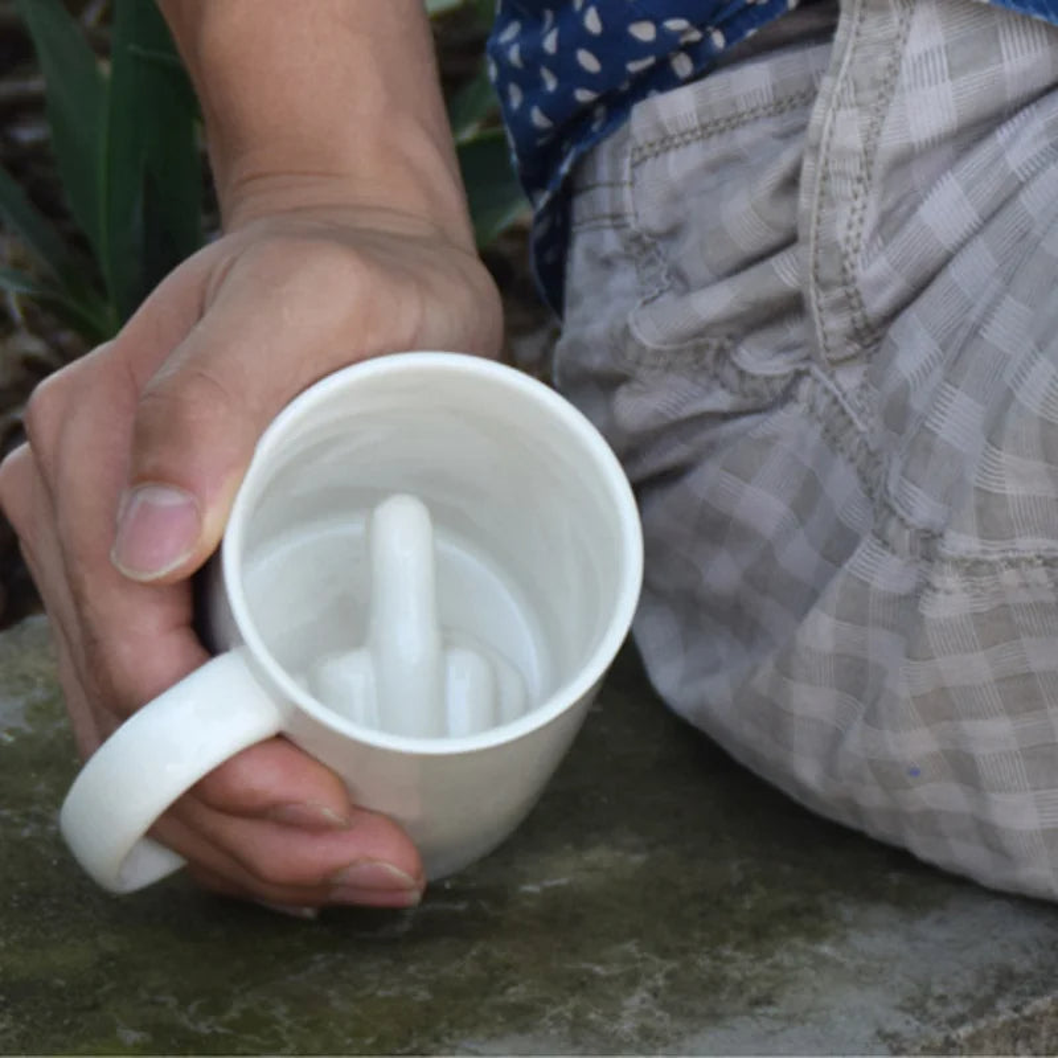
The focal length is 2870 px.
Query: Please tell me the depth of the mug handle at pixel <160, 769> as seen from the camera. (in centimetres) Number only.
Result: 52.9
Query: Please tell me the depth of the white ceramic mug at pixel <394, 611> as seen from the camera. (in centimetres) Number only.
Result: 56.9
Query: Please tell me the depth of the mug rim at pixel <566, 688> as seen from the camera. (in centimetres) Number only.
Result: 53.7
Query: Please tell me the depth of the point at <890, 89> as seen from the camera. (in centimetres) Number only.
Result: 60.1
